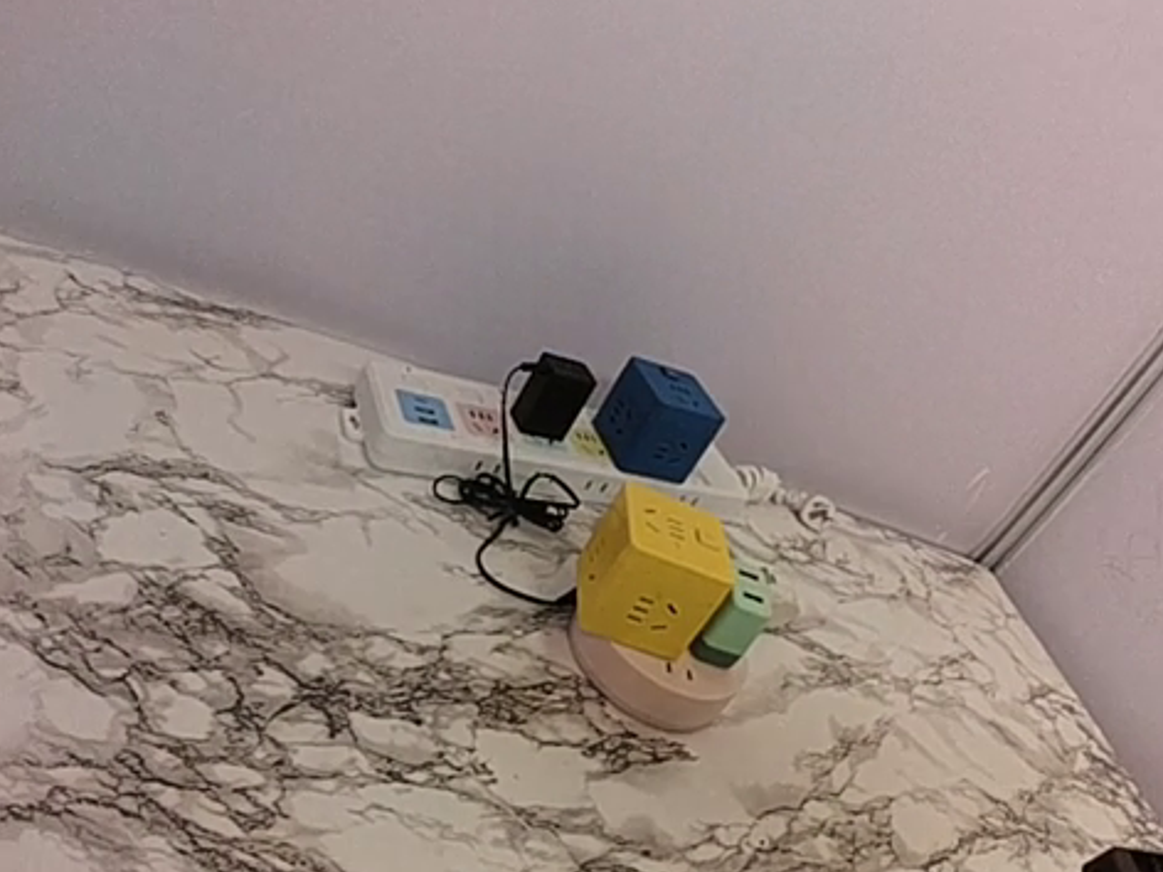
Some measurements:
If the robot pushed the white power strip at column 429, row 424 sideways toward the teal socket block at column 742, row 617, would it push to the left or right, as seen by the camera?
Right.
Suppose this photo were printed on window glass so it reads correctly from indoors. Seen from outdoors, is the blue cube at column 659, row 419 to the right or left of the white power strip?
Left.
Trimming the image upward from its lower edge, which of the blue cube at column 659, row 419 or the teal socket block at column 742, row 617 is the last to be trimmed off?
The blue cube.
